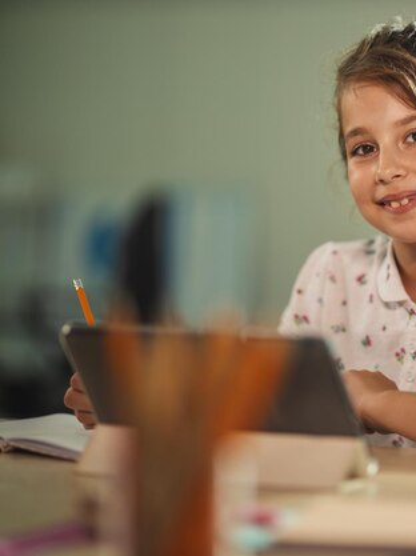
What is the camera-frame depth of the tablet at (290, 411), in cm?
139.2
